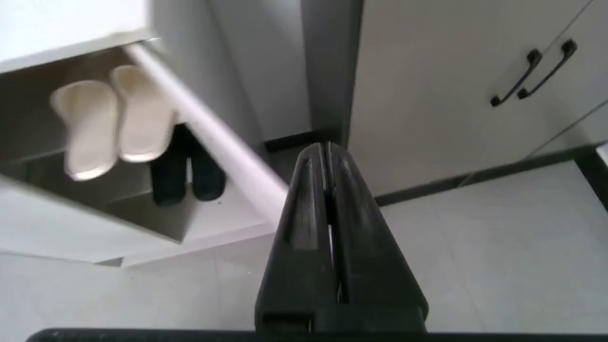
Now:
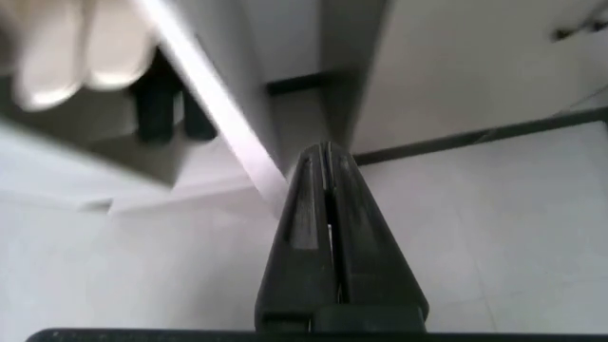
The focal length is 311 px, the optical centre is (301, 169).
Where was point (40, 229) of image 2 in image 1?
[55, 287]
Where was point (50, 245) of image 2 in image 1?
[64, 303]
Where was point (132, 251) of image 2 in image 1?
[142, 305]
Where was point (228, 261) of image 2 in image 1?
[234, 312]
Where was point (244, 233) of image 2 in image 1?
[249, 282]
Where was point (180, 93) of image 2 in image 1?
[190, 158]
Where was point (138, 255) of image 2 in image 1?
[147, 309]
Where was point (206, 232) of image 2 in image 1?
[213, 283]
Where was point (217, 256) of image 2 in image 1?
[223, 306]
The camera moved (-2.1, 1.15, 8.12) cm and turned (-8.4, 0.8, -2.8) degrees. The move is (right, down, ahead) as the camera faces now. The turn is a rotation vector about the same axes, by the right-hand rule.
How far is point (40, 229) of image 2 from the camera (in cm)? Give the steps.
Same point in image 1: (55, 287)
Lens distortion: small
With the camera's turn undone = (55, 287) rotated by (8.4, -0.8, 2.8) degrees = (54, 227)
Parallax in x = 54 − 40 = 14 px
Pixels from centre = 54 − 301 = -247 px
Depth = (focal length × move right − pixels from centre × move ahead) / parallax = (311 × (-2.1) − (-247) × 8.12) / 14 = (-653.1 − (-2005.64)) / 14 = 1352.54 / 14 = 96.6 cm
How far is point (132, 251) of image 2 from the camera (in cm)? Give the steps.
Same point in image 1: (142, 305)
Lens distortion: small
With the camera's turn undone = (142, 305) rotated by (8.4, -0.8, 2.8) degrees = (139, 247)
Parallax in x = 139 − 132 = 7 px, too small to triangulate
Depth by eye ≈ 94.2 cm
